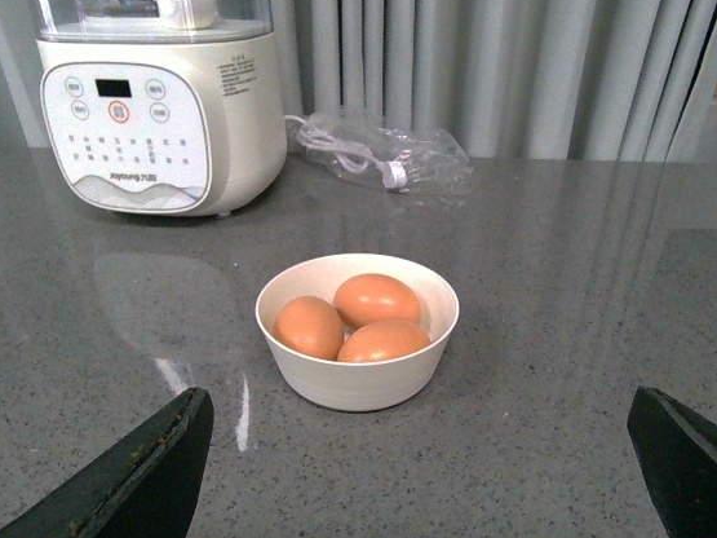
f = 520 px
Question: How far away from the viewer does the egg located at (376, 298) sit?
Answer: Around 32.4 centimetres.

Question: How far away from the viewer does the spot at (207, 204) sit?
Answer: Around 49.1 centimetres.

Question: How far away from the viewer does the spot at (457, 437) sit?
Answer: Around 27.1 centimetres.

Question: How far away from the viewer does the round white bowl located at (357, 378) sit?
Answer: Around 26.1 centimetres.

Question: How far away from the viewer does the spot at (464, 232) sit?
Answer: Around 50.1 centimetres.

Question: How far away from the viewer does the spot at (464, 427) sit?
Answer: Around 27.8 centimetres.

